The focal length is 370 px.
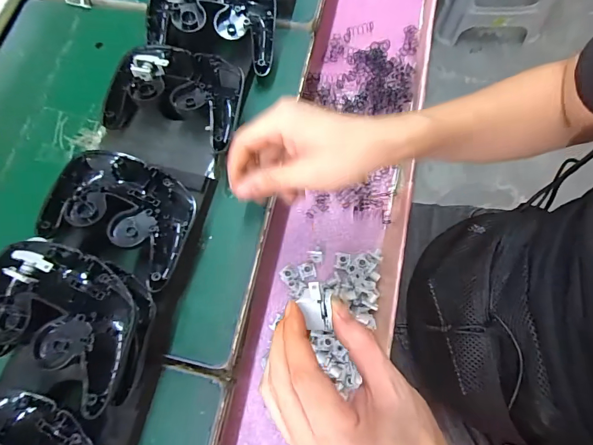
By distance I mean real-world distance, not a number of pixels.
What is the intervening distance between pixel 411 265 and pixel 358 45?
1.124 feet

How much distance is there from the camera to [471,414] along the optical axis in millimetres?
389

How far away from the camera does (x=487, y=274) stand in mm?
402

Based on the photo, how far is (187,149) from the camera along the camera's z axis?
0.380 metres

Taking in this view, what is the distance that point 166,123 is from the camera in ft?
1.263

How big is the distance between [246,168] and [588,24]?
1.551m

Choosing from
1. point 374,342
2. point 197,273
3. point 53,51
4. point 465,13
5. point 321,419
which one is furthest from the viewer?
point 465,13

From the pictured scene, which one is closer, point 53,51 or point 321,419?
point 321,419

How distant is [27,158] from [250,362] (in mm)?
348

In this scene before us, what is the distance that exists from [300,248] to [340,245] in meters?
0.052

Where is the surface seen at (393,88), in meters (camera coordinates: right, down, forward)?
(0.137, -0.190, 0.518)

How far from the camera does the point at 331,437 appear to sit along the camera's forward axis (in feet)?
0.633

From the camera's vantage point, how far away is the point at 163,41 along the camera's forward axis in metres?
0.391

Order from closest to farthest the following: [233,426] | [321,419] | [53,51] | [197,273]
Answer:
[321,419]
[197,273]
[233,426]
[53,51]

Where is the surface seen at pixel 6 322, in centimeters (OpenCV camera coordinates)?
(-21.6, 7.5, 27.2)

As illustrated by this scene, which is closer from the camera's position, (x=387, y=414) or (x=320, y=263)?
(x=387, y=414)

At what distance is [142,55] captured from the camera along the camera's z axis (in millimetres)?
384

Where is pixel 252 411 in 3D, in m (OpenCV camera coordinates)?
(-0.050, 0.216, 0.417)

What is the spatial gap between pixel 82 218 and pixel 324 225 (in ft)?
0.888

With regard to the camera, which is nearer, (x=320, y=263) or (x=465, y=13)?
(x=320, y=263)

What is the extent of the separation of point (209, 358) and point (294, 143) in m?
0.211

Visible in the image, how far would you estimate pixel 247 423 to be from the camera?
413 millimetres

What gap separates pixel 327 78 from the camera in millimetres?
533
